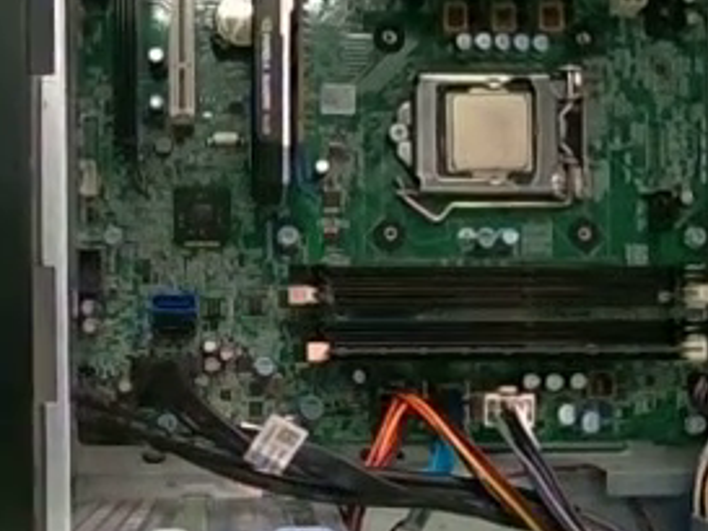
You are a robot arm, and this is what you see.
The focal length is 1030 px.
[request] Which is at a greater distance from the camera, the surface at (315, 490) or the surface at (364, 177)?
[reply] The surface at (364, 177) sits farther back.
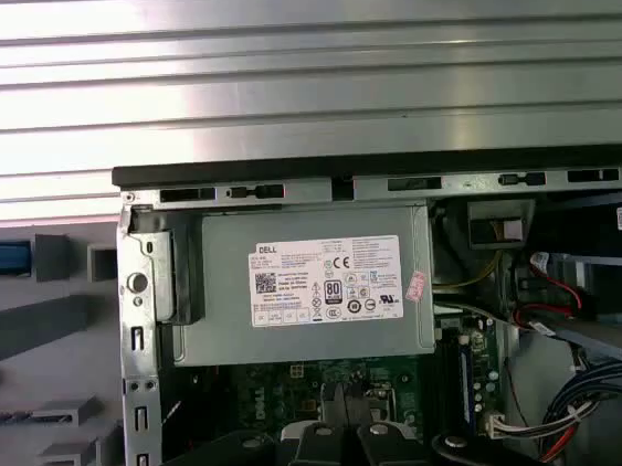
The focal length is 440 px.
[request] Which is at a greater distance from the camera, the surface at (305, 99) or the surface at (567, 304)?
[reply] The surface at (305, 99) sits farther back.
